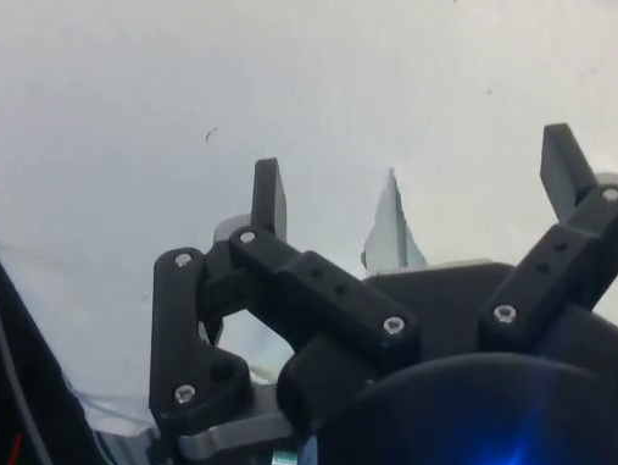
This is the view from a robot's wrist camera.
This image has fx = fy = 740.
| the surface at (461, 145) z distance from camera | 62.0 centimetres |
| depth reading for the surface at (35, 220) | 67.9 centimetres |
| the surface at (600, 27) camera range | 55.2 centimetres |
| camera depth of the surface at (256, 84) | 58.3 centimetres |
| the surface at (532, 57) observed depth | 56.8 centimetres |
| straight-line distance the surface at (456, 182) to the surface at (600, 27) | 16.5 centimetres |
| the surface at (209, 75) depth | 57.8 centimetres |
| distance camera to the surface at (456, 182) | 64.5 centimetres |
